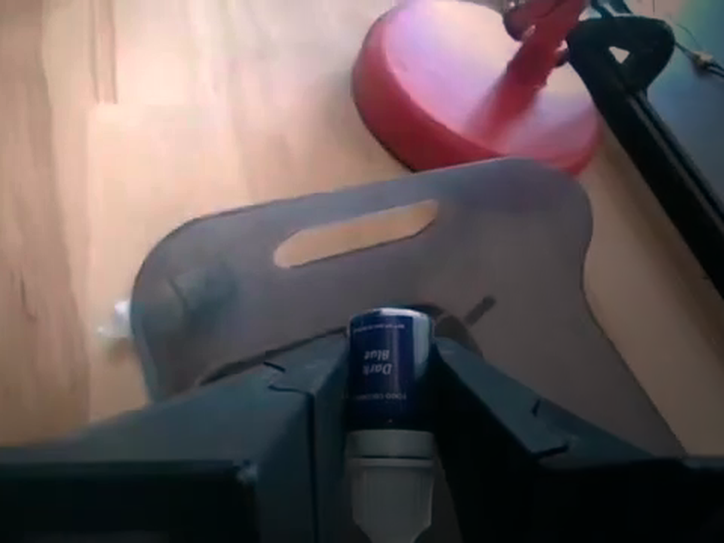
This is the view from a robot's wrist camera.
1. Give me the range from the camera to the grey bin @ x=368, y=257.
~158 millimetres
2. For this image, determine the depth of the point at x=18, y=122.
~202 millimetres
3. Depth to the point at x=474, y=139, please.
~247 millimetres
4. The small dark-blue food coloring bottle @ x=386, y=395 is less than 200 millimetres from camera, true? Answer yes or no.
yes
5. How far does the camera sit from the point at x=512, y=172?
~155 millimetres
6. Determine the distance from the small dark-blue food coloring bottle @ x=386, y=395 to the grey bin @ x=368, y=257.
~74 millimetres
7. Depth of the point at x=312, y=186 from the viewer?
~234 millimetres
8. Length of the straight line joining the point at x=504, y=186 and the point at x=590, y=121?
~165 millimetres
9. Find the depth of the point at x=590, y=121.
~285 millimetres
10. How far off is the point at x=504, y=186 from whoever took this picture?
~158 millimetres
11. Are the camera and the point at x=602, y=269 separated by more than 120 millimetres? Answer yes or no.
yes
